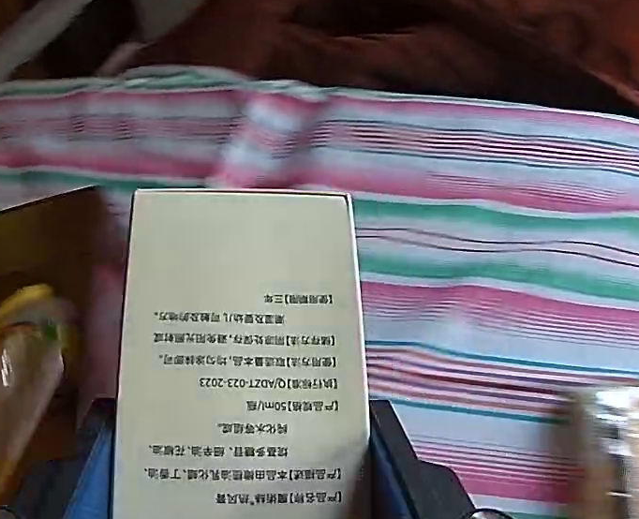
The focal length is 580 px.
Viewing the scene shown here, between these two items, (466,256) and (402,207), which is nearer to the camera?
(466,256)

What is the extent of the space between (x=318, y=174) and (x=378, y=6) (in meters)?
0.248

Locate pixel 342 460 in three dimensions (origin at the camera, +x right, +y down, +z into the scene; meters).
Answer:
(0.005, 0.041, 0.113)

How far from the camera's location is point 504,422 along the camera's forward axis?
0.244 metres

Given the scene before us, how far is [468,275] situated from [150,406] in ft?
0.730

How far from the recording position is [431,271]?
305mm

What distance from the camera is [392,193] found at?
0.348 meters

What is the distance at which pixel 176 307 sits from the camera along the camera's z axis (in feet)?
0.395

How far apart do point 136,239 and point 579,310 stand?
9.26 inches

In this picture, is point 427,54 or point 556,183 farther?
point 427,54

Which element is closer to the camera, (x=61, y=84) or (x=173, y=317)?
(x=173, y=317)

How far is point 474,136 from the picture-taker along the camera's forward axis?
1.231ft

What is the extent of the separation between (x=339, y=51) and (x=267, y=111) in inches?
4.62

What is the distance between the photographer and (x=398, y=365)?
10.57 inches

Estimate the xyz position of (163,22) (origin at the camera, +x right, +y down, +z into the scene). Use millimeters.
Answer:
(-277, -441, 975)

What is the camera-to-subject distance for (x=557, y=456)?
230 mm

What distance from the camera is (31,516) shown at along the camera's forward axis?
0.078 meters
